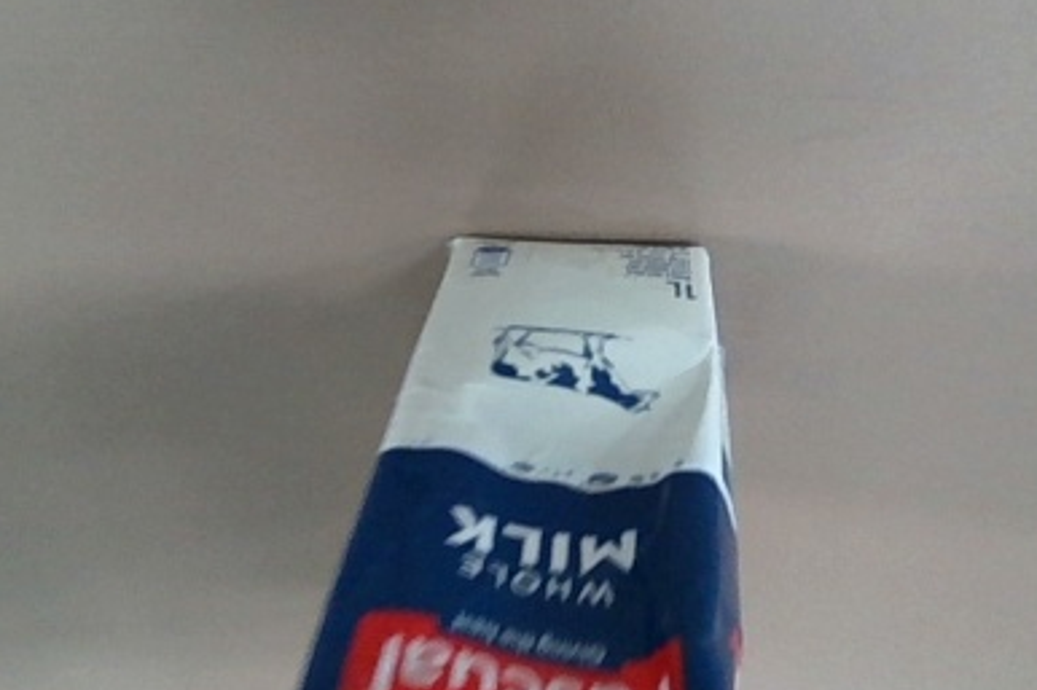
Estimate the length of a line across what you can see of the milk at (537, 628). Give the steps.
Physical size ≈ 7.4 cm
Edges: (321, 628), (740, 628)
Apparent size = 740 − 321 = 419 px
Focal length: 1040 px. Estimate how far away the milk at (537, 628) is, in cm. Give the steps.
Distance from the camera = focal length × physical size / apparent size = 1040 × 7.4 / 419 = 18.4 cm
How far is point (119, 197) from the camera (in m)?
0.31
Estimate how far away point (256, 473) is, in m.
0.36
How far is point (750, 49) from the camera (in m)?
0.28
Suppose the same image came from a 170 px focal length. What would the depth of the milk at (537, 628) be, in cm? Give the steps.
Distance from the camera = focal length × physical size / apparent size = 170 × 7.4 / 419 = 3.0 cm
